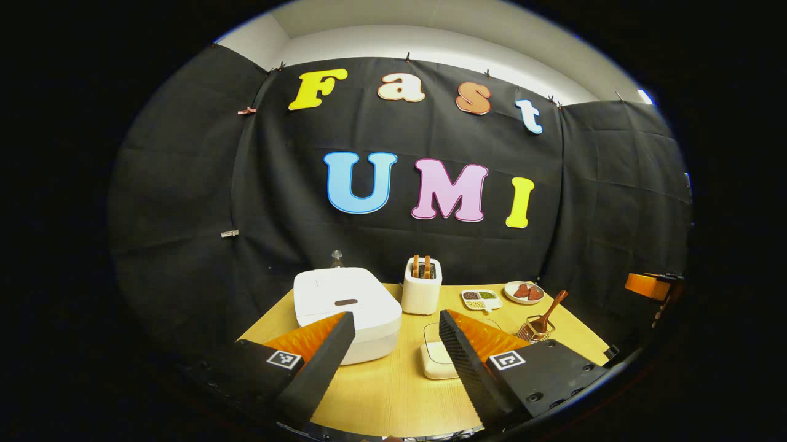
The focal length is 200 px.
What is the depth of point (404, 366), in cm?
37.1
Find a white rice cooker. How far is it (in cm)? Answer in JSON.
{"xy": [344, 307], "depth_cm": 38.0}
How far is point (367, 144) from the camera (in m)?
0.813
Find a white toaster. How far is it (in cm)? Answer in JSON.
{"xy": [422, 288], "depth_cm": 58.8}
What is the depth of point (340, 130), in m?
0.791
